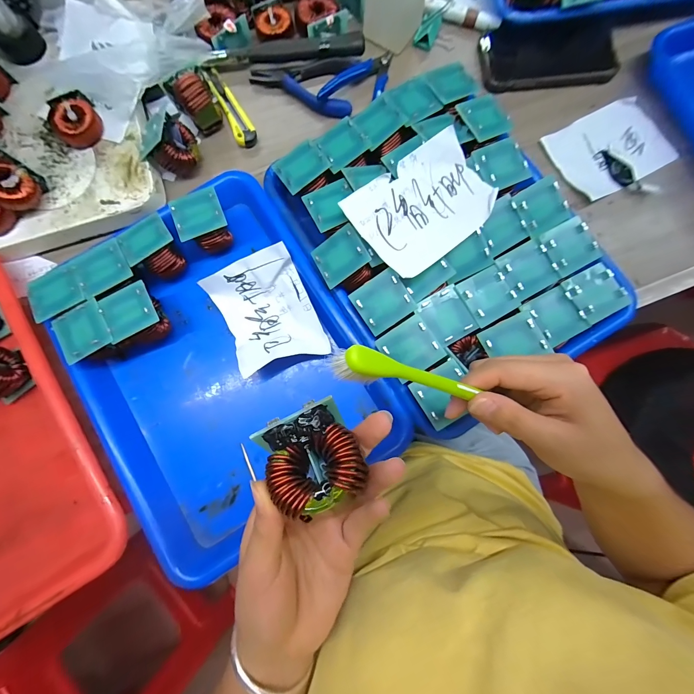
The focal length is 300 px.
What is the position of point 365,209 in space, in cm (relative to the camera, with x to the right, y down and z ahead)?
(1.7, -12.3, 27.2)

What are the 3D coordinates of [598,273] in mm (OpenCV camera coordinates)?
(229, -67, 276)

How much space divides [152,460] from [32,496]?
0.127m

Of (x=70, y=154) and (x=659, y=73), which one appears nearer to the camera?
(x=70, y=154)

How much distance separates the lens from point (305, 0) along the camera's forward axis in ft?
1.187

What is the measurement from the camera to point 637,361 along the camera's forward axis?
490 mm

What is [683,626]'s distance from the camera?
7.52 inches

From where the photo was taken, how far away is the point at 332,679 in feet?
0.568

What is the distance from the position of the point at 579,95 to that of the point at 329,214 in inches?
15.24

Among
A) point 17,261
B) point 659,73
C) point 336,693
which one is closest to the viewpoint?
point 336,693

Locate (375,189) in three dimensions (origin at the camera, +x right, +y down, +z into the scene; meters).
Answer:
(0.026, -0.143, 0.276)

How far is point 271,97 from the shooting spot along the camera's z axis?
37.0 cm

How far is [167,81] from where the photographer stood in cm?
32.0

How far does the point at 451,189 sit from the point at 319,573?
0.323 meters

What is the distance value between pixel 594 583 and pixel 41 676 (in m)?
0.904

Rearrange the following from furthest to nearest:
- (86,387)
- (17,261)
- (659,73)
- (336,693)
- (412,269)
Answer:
(659,73)
(17,261)
(86,387)
(412,269)
(336,693)

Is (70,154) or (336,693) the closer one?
(336,693)

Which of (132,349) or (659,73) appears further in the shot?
(659,73)

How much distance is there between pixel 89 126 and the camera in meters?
0.316

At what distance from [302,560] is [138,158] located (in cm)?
40.8

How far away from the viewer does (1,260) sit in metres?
0.319

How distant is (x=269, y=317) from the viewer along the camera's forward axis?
0.321m

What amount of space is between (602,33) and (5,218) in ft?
2.357
